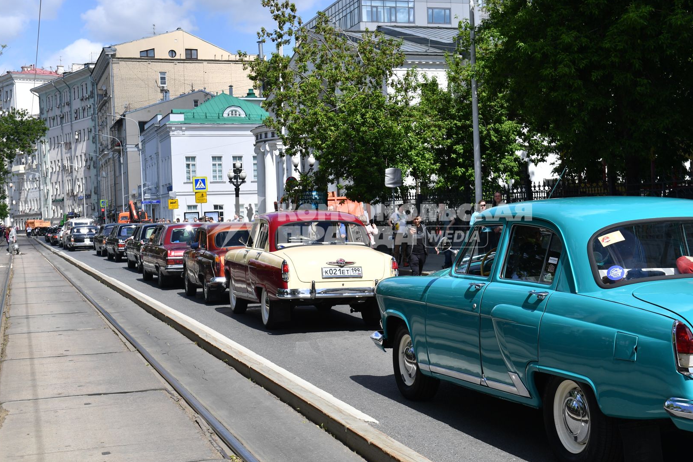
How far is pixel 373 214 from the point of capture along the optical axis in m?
34.7

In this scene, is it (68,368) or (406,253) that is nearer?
(68,368)

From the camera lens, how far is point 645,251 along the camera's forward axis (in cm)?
534

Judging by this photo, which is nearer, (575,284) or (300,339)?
(575,284)

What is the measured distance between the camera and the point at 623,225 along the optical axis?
542 cm

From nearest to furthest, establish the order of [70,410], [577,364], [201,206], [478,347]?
[577,364] → [478,347] → [70,410] → [201,206]

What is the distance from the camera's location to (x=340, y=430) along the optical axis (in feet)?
20.7

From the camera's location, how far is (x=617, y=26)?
19.0m

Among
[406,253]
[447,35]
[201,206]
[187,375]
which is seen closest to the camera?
[187,375]

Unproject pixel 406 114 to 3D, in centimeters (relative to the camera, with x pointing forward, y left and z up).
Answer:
(2738, -184, 356)

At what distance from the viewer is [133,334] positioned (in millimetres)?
13053

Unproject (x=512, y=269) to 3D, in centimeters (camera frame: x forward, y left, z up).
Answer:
(611, -114, -26)

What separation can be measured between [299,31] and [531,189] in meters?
11.3

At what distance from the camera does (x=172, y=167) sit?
7362cm

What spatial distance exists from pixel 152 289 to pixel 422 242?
23.2 feet

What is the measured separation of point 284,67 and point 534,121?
1003cm

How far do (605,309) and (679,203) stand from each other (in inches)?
49.9

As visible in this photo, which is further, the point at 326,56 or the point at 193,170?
the point at 193,170

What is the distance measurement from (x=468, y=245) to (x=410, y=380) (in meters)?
1.48

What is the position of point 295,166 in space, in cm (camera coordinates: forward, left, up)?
(2988, 169, 214)

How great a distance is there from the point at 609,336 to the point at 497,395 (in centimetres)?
143

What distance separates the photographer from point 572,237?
548 centimetres

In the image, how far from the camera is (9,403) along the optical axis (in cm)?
826
